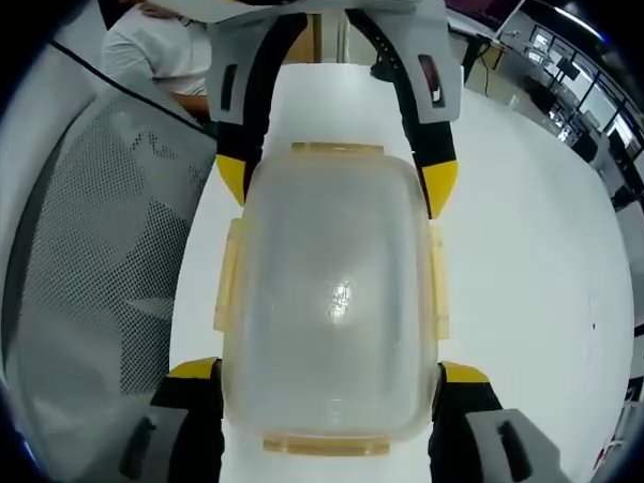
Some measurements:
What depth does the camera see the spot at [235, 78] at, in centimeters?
It's 9.0 cm away.
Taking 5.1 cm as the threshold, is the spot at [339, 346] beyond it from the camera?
Yes
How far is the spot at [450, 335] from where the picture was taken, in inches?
It's 6.3 in away.
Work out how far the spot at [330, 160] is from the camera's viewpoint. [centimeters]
Somewhere near 14.0 cm.
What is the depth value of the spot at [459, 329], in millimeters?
Estimated at 162 mm.
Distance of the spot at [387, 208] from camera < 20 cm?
Yes
